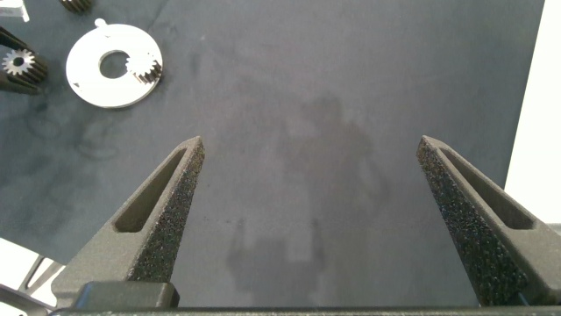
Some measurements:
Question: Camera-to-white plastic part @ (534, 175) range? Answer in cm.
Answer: about 44.3 centimeters

